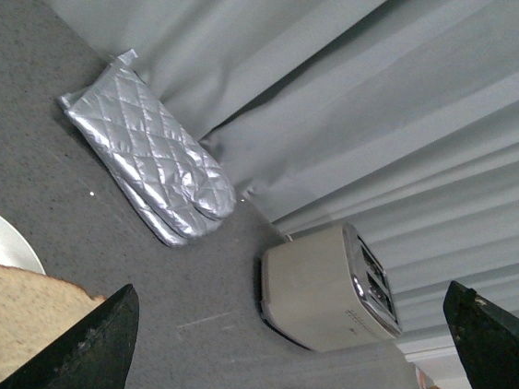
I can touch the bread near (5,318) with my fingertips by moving 18.7 cm left, 12.0 cm down and 11.4 cm forward.
